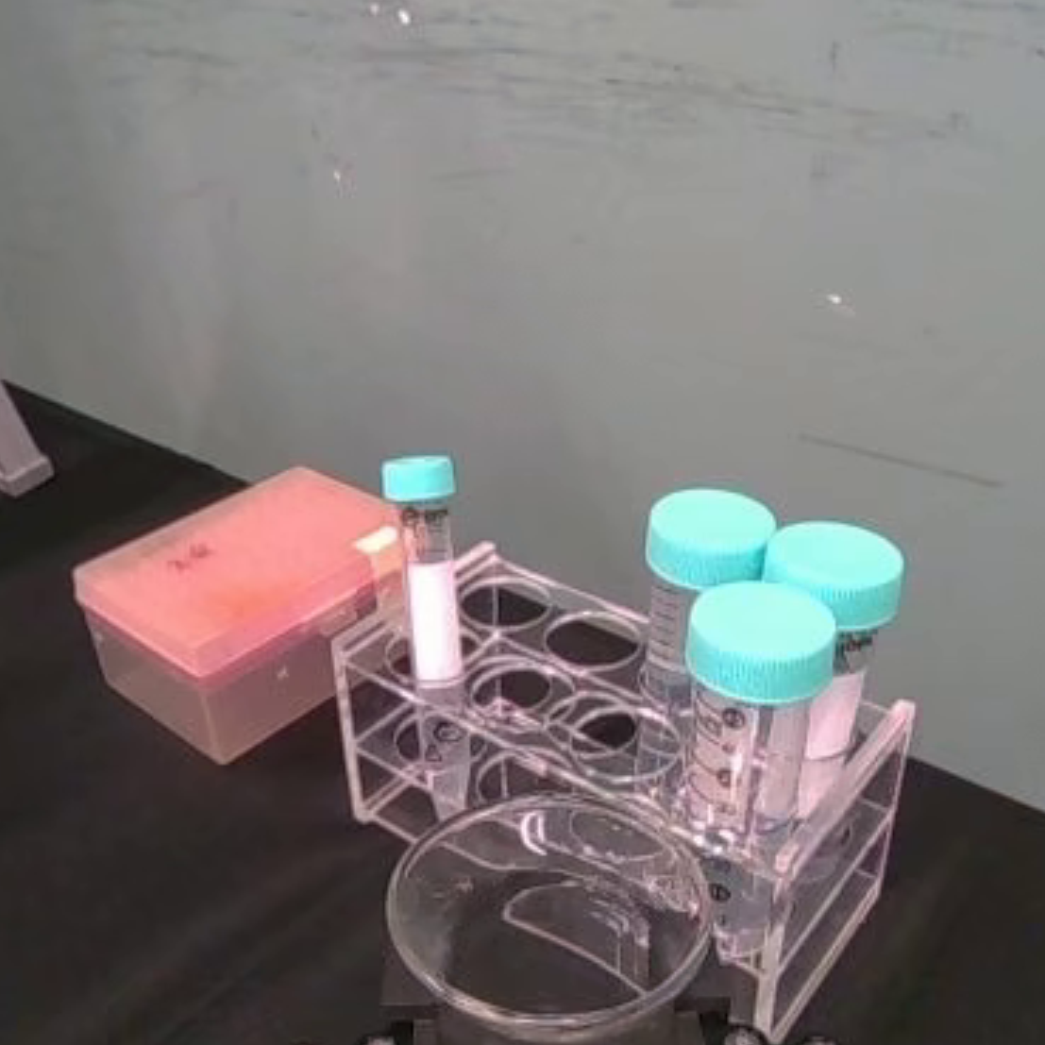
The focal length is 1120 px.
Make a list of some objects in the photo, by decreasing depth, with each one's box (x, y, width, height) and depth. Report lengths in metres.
pink plastic box: [74, 467, 325, 295]; 0.392 m
clear acrylic tube rack: [331, 544, 584, 495]; 0.352 m
tube with teal cap: [382, 456, 88, 362]; 0.331 m
tube with teal cap: [643, 487, 133, 221]; 0.292 m
tube with teal cap: [765, 521, 141, 238]; 0.272 m
tube with teal cap: [671, 581, 164, 382]; 0.250 m

